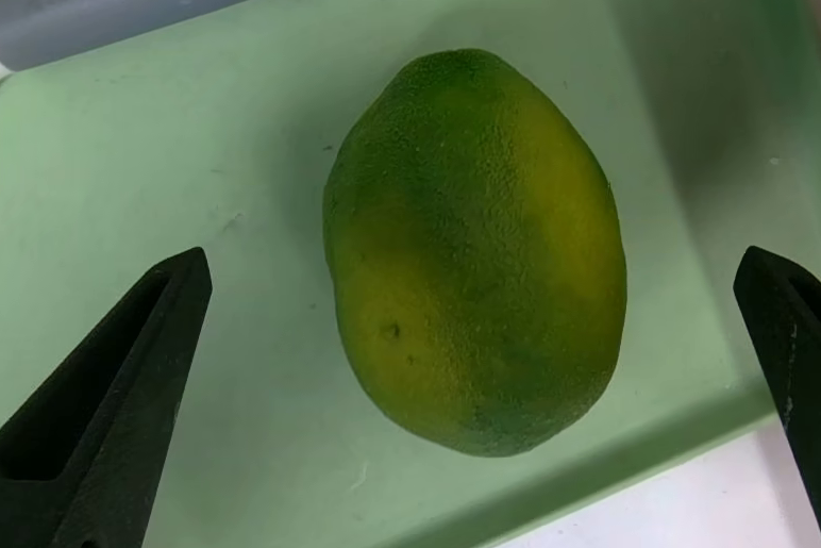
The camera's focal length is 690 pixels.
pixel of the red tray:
Red tray not found
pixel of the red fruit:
Not in frame
